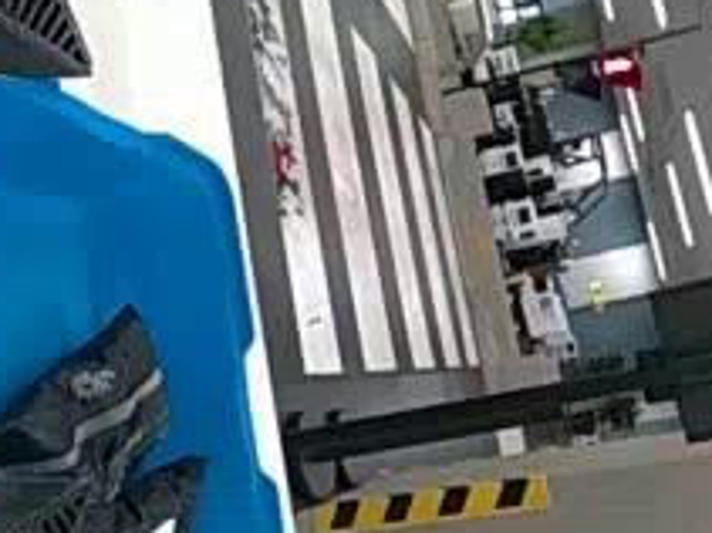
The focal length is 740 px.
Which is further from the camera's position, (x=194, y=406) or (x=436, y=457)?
(x=436, y=457)

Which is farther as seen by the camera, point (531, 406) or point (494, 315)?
point (494, 315)

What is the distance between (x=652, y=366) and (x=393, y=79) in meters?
4.568

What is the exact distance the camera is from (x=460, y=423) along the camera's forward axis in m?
1.649

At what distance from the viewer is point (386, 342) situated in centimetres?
385.8

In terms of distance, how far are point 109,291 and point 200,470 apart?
12.5cm

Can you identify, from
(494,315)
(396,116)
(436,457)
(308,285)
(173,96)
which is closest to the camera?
(173,96)

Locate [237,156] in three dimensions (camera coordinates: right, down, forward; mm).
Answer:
(-414, -384, 2575)

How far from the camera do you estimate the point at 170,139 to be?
0.428 meters

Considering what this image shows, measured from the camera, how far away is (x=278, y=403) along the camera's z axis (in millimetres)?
2459

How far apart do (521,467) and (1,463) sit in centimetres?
237.5

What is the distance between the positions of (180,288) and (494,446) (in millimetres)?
6238

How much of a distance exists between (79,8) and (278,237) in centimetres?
228.3

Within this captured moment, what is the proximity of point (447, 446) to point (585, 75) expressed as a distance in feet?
12.875

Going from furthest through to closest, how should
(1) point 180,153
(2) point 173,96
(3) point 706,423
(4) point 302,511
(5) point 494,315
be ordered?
(5) point 494,315
(4) point 302,511
(3) point 706,423
(2) point 173,96
(1) point 180,153

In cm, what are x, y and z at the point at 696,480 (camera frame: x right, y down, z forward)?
(100.1, 63.1, 213.7)

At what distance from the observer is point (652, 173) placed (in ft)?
32.508

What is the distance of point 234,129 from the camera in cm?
261.4

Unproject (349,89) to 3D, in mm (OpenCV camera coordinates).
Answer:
(-40, -1041, 4324)

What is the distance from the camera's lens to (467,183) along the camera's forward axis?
7.737 metres

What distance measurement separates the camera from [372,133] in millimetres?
4645

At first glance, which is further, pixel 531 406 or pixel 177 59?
pixel 531 406

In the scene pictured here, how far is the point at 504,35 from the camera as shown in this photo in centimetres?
945.1
